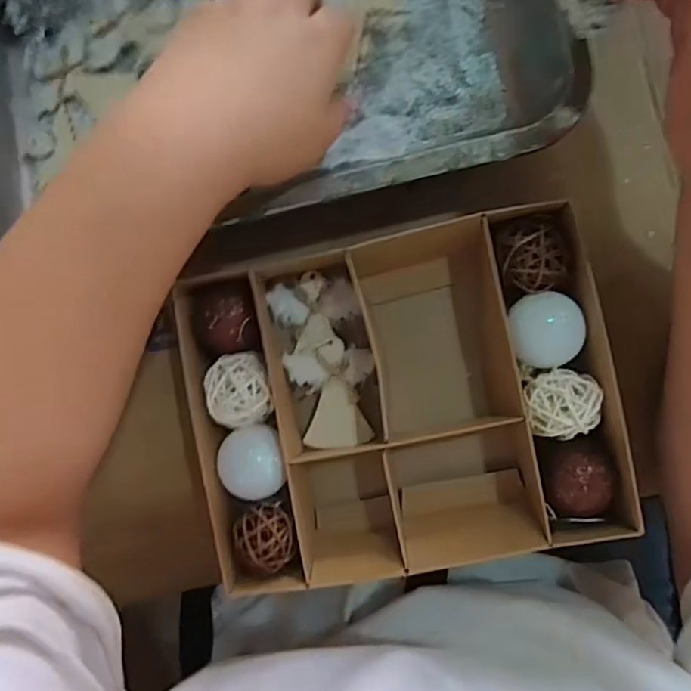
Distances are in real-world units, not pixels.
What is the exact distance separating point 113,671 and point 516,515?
0.204 m

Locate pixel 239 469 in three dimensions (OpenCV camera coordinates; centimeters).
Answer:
(-5.6, 6.6, 31.1)

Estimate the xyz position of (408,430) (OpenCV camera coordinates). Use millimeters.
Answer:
(35, 48, 329)

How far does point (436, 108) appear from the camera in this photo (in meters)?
0.329

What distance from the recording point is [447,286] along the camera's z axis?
32.4cm

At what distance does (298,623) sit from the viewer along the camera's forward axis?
0.387m

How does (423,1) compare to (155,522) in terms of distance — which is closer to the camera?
(423,1)

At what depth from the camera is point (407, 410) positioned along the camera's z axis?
330 millimetres

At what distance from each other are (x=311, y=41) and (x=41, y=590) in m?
0.256

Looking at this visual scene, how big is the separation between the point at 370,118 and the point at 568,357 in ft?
0.562

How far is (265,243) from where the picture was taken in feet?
1.187

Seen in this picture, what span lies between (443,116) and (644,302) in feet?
0.487

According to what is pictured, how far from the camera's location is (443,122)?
0.329 m

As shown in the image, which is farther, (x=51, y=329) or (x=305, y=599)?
(x=305, y=599)

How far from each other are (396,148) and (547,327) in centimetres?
13.1

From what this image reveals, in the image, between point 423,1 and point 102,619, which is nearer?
point 102,619

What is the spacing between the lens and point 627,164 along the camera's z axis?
31.9 cm

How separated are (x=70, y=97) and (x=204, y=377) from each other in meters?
0.196

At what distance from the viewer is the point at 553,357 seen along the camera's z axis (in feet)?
0.963

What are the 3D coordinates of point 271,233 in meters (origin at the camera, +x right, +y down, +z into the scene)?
(-0.046, -0.069, 0.360)

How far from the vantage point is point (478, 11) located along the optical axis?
328 millimetres

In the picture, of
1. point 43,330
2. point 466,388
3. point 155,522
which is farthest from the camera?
point 155,522

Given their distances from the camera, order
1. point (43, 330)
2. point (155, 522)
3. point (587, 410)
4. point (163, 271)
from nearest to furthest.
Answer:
1. point (43, 330)
2. point (163, 271)
3. point (587, 410)
4. point (155, 522)
